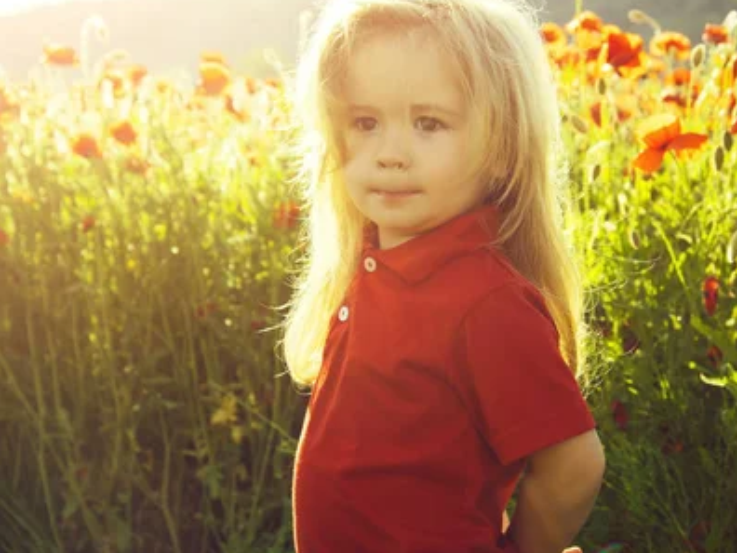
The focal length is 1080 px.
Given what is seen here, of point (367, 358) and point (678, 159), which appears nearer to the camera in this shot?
point (367, 358)

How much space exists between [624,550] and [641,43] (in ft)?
4.27

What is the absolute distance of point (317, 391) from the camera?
144 centimetres

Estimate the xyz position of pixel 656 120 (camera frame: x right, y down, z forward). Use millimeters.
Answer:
(539, -293, 2000)

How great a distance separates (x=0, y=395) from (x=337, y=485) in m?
1.68

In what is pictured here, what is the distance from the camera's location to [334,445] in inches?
53.2

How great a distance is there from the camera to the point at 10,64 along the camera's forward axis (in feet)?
63.9

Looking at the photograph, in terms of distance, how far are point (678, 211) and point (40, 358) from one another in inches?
64.3

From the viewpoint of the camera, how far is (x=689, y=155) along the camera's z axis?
261 centimetres

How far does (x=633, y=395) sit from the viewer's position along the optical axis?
6.70 ft

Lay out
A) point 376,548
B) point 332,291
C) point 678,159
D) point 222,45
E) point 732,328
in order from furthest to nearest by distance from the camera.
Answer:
1. point 222,45
2. point 678,159
3. point 732,328
4. point 332,291
5. point 376,548

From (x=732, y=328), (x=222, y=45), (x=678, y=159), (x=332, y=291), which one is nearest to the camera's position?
(x=332, y=291)

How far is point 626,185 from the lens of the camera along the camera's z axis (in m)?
2.38

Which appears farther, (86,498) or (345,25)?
(86,498)

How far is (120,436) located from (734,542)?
4.76 ft

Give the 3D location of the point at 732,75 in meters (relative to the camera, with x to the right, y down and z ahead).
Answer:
(0.85, -0.47, 2.49)

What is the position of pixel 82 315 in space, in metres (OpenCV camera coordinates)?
(-0.74, 0.10, 2.83)

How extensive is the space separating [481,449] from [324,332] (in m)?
0.39

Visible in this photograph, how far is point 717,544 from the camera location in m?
1.80

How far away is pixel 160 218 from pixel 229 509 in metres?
0.78

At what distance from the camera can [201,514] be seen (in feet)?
9.05

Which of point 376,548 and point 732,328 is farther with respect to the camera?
point 732,328

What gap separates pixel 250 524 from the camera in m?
2.66
